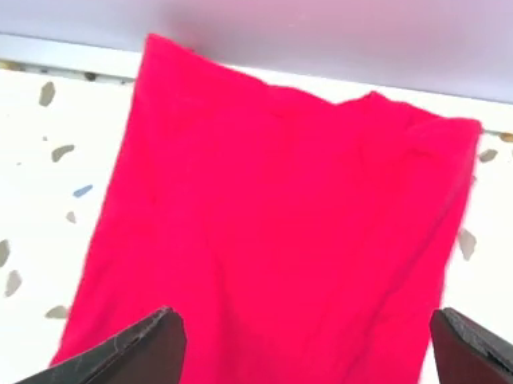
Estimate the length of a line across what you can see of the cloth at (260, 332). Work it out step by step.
Physical span ≈ 22.6 cm
Opposite edges: (80, 284), (417, 374)
Span in pixels = √((417 − 80)² + (374 − 284)²) = 349 px
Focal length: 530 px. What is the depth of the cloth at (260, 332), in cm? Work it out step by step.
Distance = focal length × physical span / span in pixels = 530 × 22.6 / 349 = 34.3 cm
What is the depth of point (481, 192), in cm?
34.8
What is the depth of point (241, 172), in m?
0.35
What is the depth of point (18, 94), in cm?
38.0
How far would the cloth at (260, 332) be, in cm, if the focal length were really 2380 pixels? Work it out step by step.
Distance = focal length × physical span / span in pixels = 2380 × 22.6 / 349 = 154.1 cm
